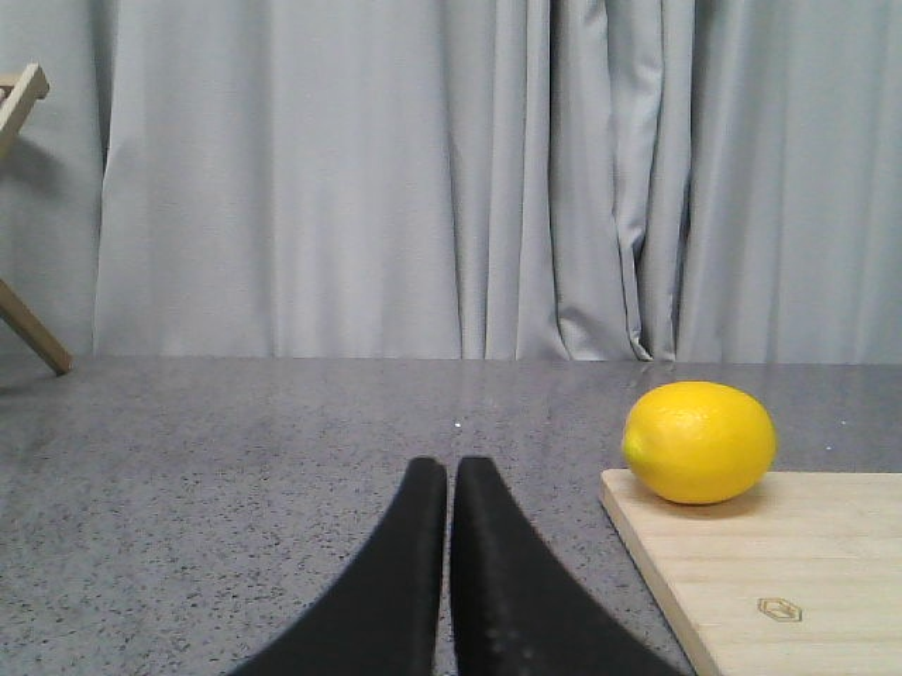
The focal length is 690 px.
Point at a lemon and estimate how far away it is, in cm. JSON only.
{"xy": [699, 437], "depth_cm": 35.5}
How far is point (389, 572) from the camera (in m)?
0.08
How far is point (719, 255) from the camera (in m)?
0.74
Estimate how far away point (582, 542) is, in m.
0.38
